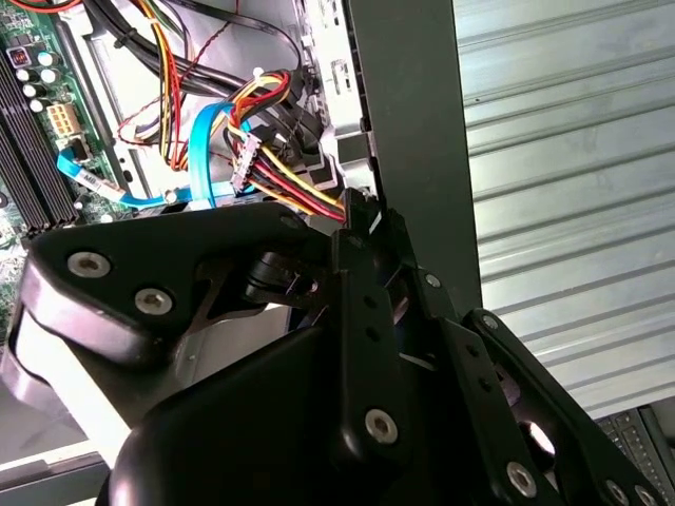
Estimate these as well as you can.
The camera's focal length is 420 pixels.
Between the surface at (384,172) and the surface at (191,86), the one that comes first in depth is the surface at (384,172).
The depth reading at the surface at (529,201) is 37 cm.
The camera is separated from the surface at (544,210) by 38 cm.
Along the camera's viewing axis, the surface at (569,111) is 35 cm out.
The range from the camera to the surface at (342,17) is 14 cm.
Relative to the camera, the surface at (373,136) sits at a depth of 16 cm.
